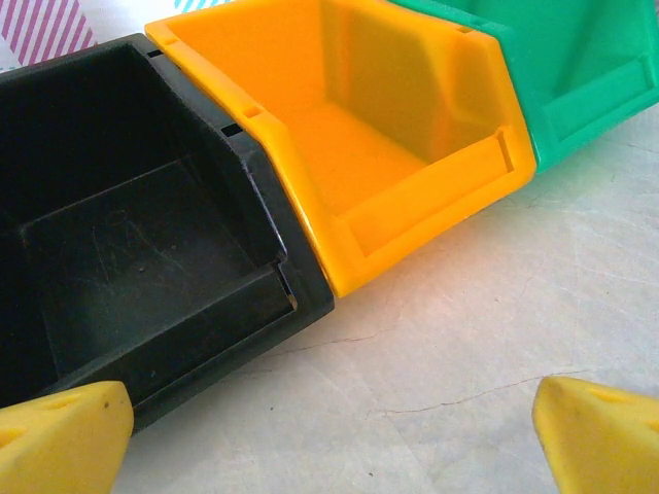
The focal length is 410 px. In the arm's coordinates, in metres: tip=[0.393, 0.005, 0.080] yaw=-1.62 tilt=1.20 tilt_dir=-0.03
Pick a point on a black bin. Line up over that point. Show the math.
Black bin: pixel (258, 154)
Going straight down, the gripper lands at: (340, 476)
Gap right in the image ≈ -0.023 m
Gap up in the image ≈ 0.084 m
Image right, in the arm's axes = (cos(yaw), sin(yaw)) = (cos(-1.62), sin(-1.62)) = (-0.049, -0.999)
Image up, in the arm's axes = (-sin(yaw), cos(yaw)) = (0.999, -0.049)
Move = gap right × image right + gap up × image up = -0.023 × (-0.049, -0.999) + 0.084 × (0.999, -0.049) = (0.085, 0.019) m
Goal = tip + move = (0.393, 0.005) + (0.085, 0.019) = (0.478, 0.024) m
Distance to move = √(0.085² + 0.019²) = 0.087 m
Lined up already (within 0.02 m)? 0.087 ≥ 0.02, so no
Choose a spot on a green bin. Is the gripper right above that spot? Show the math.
Green bin: pixel (578, 72)
Going straight down, the gripper lands at: (340, 476)
Gap right in the image ≈ 0.169 m
Gap up in the image ≈ 0.235 m
Image right, in the arm's axes = (cos(yaw), sin(yaw)) = (cos(-1.62), sin(-1.62)) = (-0.049, -0.999)
Image up, in the arm's axes = (-sin(yaw), cos(yaw)) = (0.999, -0.049)
Move = gap right × image right + gap up × image up = 0.169 × (-0.049, -0.999) + 0.235 × (0.999, -0.049) = (0.226, -0.180) m
Goal = tip + move = (0.393, 0.005) + (0.226, -0.180) = (0.619, -0.175) m
Distance to move = √(0.226² + (-0.180)²) = 0.289 m
Lined up (within 0.02 m)? 0.289 ≥ 0.02, so no
